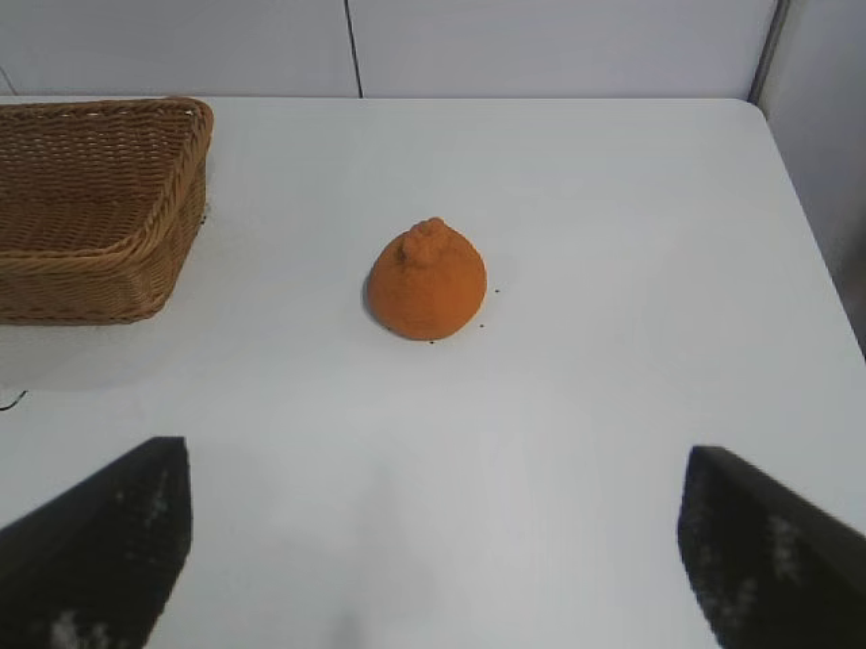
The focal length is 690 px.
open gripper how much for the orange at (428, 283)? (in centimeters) Close to 8.3 cm.
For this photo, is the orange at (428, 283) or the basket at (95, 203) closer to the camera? It looks like the orange is nearer.
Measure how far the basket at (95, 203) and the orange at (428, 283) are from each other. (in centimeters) Close to 31.5 cm.
